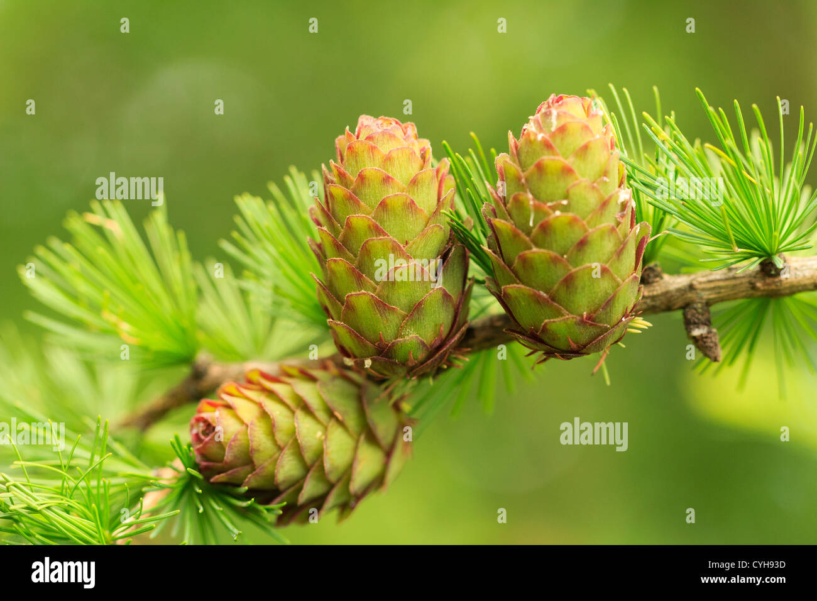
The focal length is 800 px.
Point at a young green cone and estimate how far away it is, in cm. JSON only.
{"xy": [566, 232], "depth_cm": 9.2}
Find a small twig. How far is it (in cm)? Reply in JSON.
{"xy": [702, 329], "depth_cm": 11.0}
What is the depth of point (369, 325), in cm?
10.0
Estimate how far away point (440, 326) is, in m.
0.10
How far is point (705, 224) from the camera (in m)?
0.10
